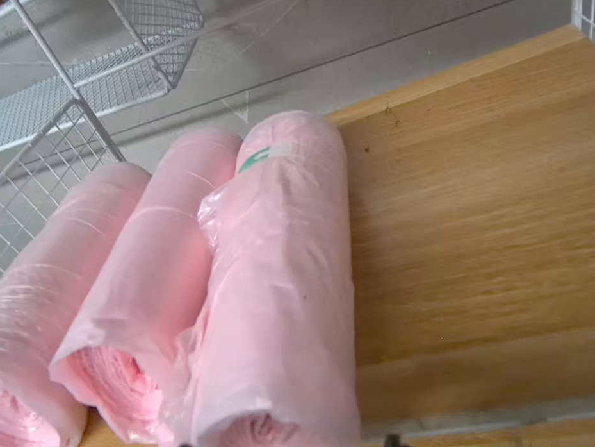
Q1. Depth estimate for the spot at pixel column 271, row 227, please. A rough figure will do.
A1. ~0.14 m.

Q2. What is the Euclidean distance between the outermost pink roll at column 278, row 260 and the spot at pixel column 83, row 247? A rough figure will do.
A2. ~0.11 m.

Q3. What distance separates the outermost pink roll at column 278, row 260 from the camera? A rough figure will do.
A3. ~0.13 m.

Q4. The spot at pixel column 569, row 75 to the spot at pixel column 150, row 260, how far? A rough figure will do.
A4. ~0.20 m.

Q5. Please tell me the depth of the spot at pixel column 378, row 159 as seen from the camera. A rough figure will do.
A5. ~0.22 m.

